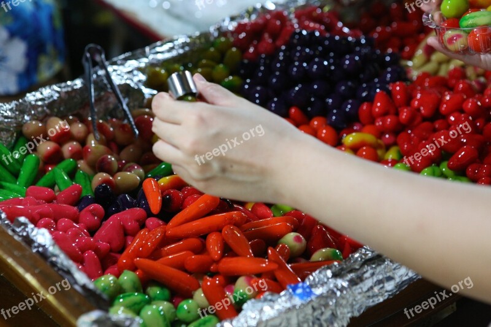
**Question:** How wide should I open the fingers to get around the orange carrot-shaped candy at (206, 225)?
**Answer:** About 13 millimetres

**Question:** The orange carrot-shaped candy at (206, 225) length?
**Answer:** About 68 millimetres

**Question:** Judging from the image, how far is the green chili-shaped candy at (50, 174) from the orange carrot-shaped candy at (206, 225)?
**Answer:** About 204 millimetres

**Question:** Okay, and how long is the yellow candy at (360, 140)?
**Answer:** About 36 millimetres

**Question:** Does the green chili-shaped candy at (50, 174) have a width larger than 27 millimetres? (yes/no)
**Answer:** No

